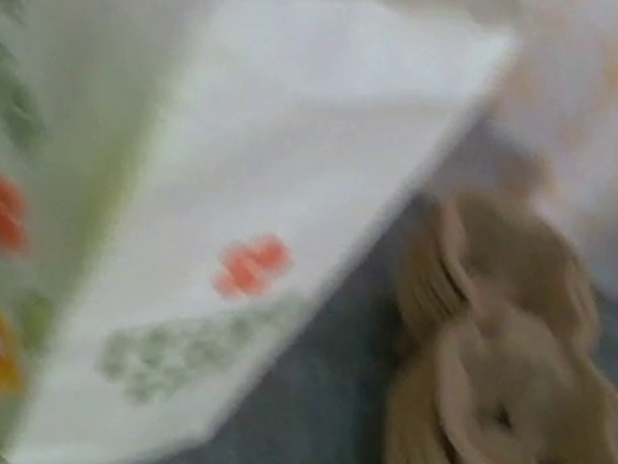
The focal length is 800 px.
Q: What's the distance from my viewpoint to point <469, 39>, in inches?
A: roughly 8.2 in
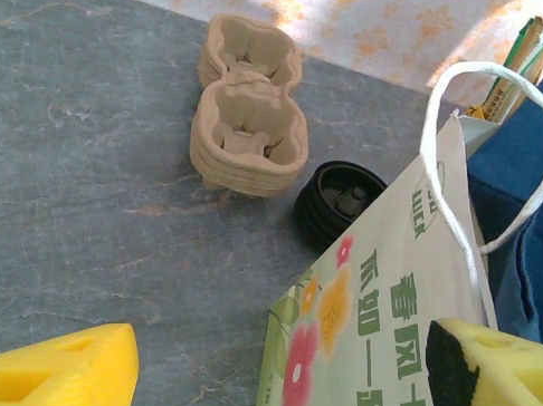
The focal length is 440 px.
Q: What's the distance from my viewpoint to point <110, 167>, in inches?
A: roughly 16.4 in
